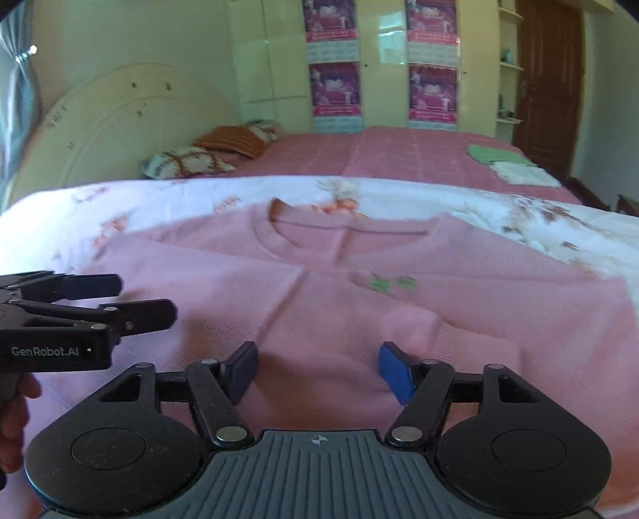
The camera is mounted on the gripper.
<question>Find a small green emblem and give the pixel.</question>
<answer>(391, 284)</answer>
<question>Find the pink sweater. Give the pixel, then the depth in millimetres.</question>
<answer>(340, 304), 187 millimetres</answer>
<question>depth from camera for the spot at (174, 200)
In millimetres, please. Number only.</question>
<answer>363</answer>
